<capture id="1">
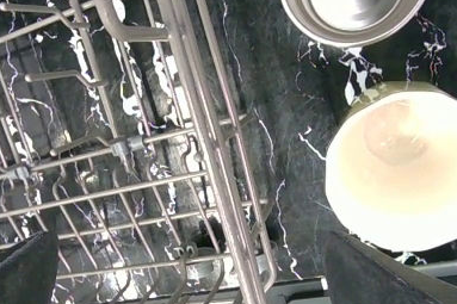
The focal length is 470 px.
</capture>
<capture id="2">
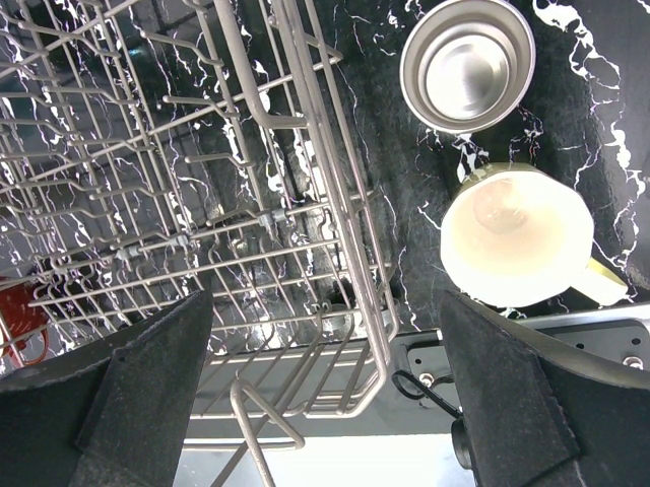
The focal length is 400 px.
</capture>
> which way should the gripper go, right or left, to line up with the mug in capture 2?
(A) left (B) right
B
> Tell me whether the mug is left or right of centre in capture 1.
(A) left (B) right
B
